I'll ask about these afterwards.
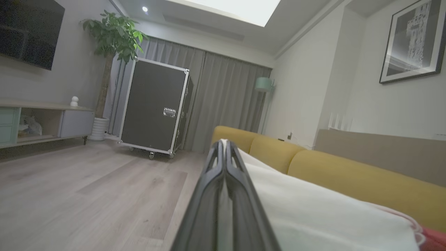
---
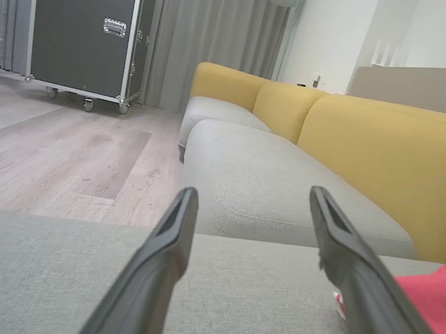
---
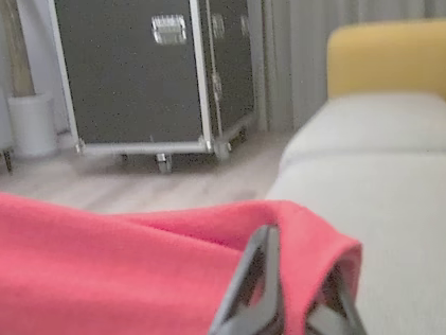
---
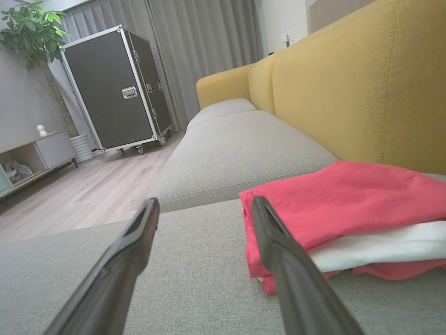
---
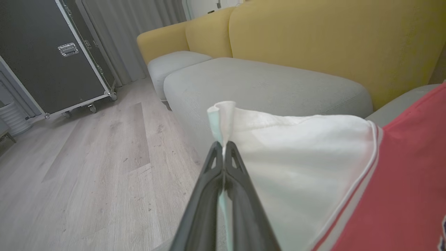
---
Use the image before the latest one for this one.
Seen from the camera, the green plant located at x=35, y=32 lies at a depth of 2.45m.
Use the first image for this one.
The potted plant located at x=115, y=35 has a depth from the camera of 2.34m.
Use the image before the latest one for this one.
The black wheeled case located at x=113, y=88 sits 2.42m from the camera.
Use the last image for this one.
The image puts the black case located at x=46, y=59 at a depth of 1.57m.
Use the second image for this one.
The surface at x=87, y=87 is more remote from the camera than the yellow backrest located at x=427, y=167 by 1.61m.
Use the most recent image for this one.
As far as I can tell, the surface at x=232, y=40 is 1.31m from the camera.
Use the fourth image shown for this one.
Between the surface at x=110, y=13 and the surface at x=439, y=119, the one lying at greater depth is the surface at x=110, y=13.
